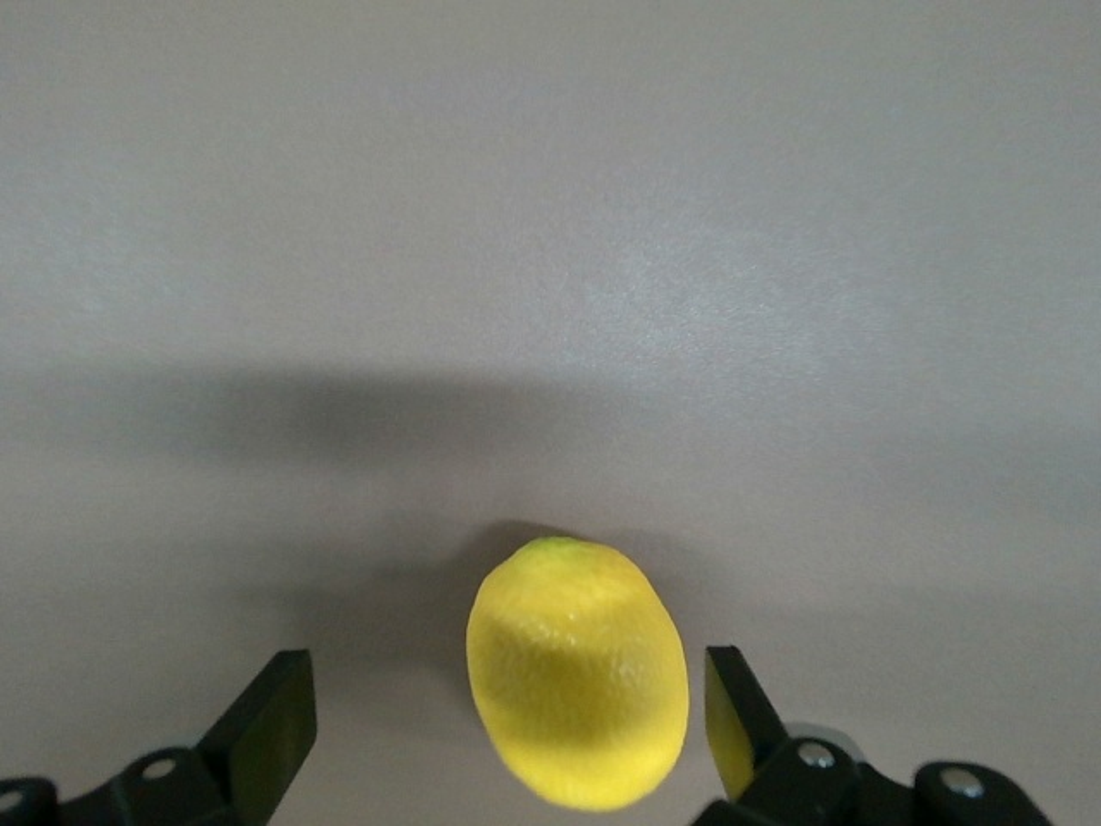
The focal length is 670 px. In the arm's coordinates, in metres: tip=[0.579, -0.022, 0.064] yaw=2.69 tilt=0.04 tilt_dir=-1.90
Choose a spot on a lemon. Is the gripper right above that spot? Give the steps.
Lemon: at (575, 653)
Spot straight below the gripper: (514, 634)
Offset right in the image ≈ 0.016 m
Offset up in the image ≈ -0.003 m
Image right, in the arm's axes = (cos(yaw), sin(yaw)) = (cos(2.69), sin(2.69)) = (-0.900, 0.436)
Image up, in the arm's axes = (-sin(yaw), cos(yaw)) = (-0.436, -0.900)
Move = offset right · image right + offset up · image up = 0.016 · (-0.900, 0.436) + (-0.003) · (-0.436, -0.900) = (-0.013, 0.010) m
Goal = tip + move = (0.579, -0.022) + (-0.013, 0.010) = (0.566, -0.012) m
Distance to move = √((-0.013)² + 0.010²) = 0.016 m
Lined up (within 0.02 m)? 0.016 < 0.02, so yes
